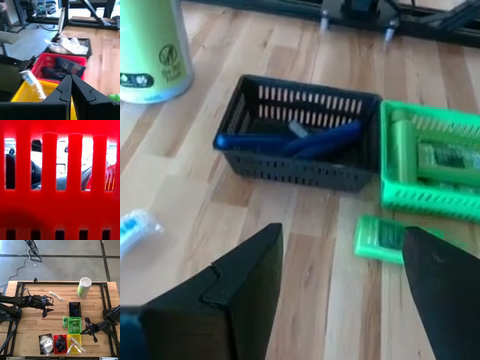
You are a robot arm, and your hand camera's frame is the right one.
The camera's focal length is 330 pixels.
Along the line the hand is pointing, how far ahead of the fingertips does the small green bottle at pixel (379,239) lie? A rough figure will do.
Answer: 0.17 meters.
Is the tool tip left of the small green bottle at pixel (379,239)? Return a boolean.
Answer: True
